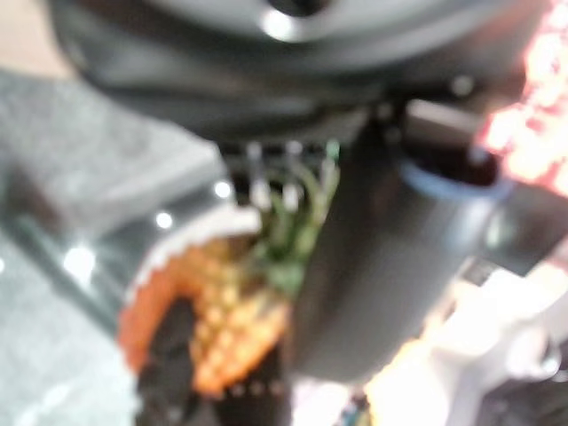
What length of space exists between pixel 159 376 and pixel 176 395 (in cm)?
1.4

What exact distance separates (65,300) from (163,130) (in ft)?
0.572

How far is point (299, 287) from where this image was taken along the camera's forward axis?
8.7 centimetres

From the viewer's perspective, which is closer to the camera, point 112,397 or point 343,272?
point 343,272

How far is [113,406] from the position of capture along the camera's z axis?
358 mm

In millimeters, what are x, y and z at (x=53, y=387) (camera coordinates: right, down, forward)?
(-249, 166, 269)

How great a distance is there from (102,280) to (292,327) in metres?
0.248

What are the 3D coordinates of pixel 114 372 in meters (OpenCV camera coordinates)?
(-0.224, 0.181, 0.328)

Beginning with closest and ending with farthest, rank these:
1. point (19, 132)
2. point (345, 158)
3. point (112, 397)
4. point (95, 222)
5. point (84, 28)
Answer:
point (84, 28) → point (345, 158) → point (19, 132) → point (95, 222) → point (112, 397)

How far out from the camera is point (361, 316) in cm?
7.0

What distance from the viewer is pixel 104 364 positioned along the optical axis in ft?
1.013

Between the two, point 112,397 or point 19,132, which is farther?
point 112,397

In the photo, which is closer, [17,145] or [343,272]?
[343,272]

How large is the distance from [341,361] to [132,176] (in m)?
0.230

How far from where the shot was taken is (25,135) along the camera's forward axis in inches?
6.55

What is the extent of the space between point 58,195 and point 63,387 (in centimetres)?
22.2

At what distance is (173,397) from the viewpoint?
5.67 inches

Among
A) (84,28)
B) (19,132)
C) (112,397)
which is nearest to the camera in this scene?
(84,28)

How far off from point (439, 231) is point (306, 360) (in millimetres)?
67

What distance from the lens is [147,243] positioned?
0.277 m

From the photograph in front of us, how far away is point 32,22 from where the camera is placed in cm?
13.9

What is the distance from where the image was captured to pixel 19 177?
0.174 meters

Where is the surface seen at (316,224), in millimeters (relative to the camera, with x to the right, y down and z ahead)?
(11, 1, 153)
